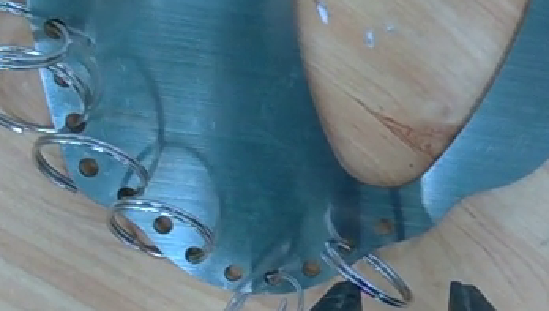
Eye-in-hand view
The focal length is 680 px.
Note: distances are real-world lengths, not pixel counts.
As the crow flies, pixel <59, 210> to pixel <245, 164> is 4cm.
The straight-line distance between pixel <399, 57> and pixel <445, 270> is 5cm.
The segment joining pixel <409, 134> and pixel <125, 266> has a length of 7cm.
The distance from the camera to pixel <409, 134> is 15cm.
